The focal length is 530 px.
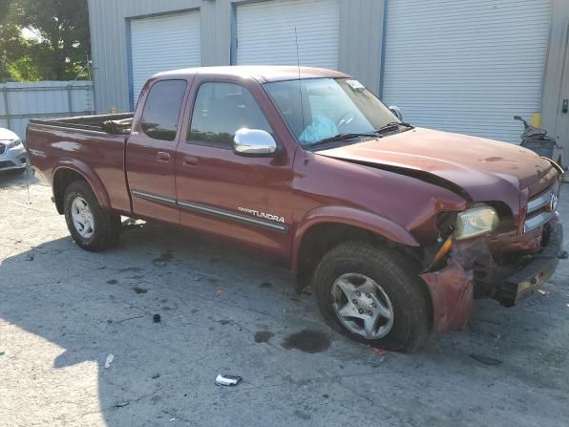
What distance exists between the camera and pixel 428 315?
3397 millimetres

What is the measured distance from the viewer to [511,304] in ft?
11.0

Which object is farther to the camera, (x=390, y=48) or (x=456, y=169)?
(x=390, y=48)

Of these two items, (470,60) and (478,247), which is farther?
(470,60)

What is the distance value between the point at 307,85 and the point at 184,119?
43.8 inches

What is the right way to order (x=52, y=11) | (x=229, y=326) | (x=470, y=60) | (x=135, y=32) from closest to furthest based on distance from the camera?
(x=229, y=326), (x=470, y=60), (x=135, y=32), (x=52, y=11)

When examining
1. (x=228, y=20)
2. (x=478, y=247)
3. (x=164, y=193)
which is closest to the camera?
(x=478, y=247)

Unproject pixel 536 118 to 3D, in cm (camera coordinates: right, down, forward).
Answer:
(519, -195, 1094)

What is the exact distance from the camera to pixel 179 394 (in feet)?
10.6

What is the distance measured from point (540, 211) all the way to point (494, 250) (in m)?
0.61

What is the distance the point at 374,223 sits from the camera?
337cm

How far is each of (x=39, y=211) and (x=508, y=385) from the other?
6980mm

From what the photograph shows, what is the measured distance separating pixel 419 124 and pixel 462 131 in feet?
4.03

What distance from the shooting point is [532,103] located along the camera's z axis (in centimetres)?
1125

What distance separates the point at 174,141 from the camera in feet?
15.4

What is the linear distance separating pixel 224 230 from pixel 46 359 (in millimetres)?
1613

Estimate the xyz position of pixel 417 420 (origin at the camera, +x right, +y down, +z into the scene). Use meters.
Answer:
(0.74, 1.14, 2.95)

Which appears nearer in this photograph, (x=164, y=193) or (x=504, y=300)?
(x=504, y=300)

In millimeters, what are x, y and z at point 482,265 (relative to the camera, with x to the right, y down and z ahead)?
(1220, 317, 3280)

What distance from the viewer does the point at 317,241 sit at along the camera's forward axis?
13.0 ft

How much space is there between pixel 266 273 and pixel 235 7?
40.9 feet

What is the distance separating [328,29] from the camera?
14.0 metres

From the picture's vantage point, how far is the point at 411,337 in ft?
11.3
